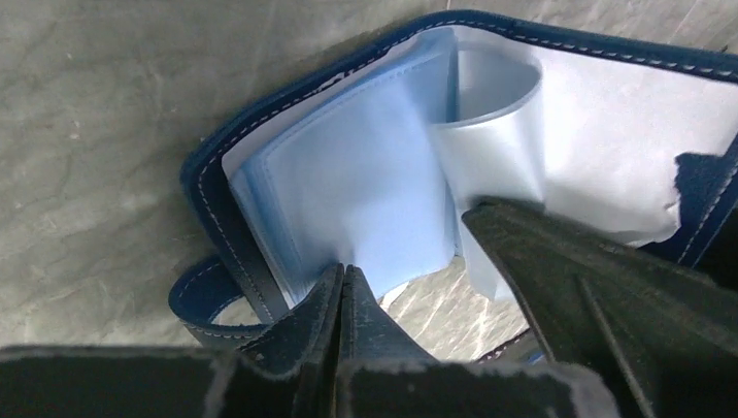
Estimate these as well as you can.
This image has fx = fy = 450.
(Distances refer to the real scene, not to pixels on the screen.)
From the point at (48, 126) to the point at (384, 188) it is 8.4 cm.
The point at (48, 126) is at a depth of 8.3 cm.
The camera depth at the point at (147, 307) is 12.1 cm.
The distance from the camera to the point at (502, 21) is 11.5 cm.
